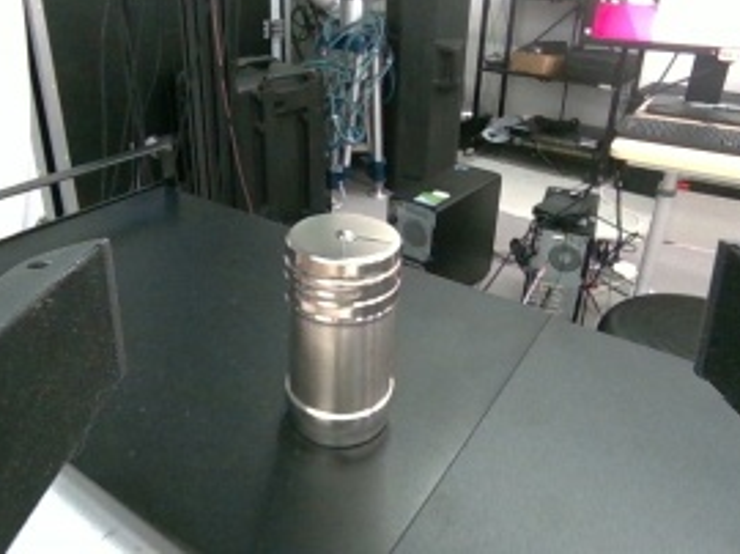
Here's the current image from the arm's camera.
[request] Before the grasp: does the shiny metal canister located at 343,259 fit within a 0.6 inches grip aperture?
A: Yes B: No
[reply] B
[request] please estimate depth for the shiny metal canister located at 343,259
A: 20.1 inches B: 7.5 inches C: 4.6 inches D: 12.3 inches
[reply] B
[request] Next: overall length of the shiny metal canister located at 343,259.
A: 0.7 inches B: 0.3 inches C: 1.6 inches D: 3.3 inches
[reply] D
